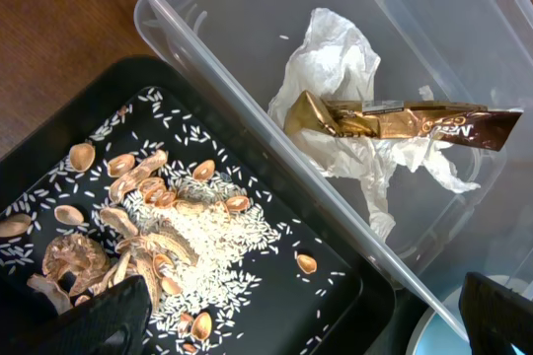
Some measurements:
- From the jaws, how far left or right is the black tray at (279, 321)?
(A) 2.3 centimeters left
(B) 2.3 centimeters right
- A
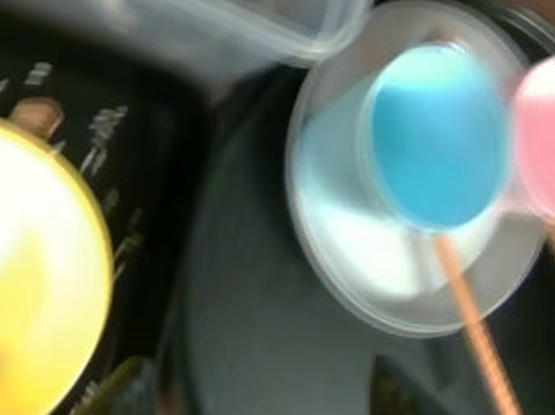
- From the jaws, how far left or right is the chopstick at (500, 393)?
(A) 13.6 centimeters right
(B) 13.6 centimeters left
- A
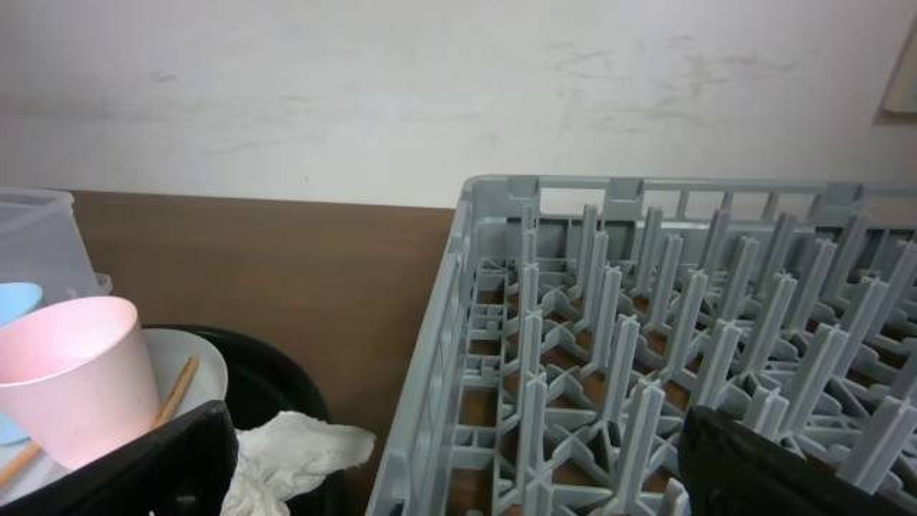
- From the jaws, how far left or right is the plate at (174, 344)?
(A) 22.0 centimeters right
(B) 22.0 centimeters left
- B
